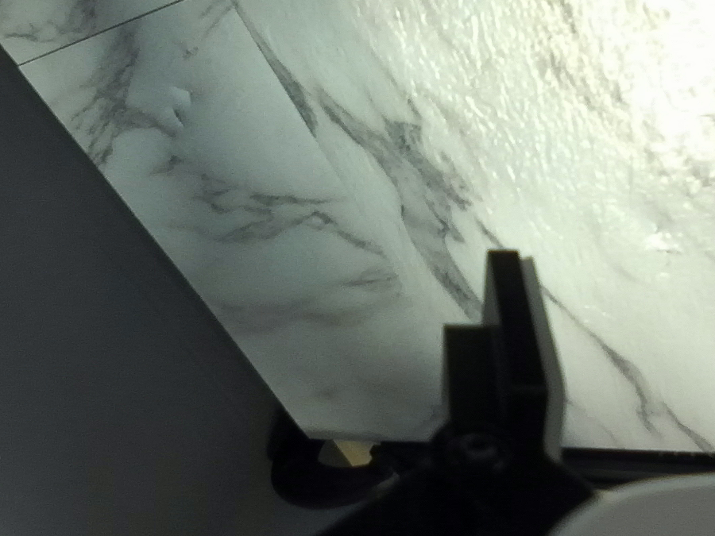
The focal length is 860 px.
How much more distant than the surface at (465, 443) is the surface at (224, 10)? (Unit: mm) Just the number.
277

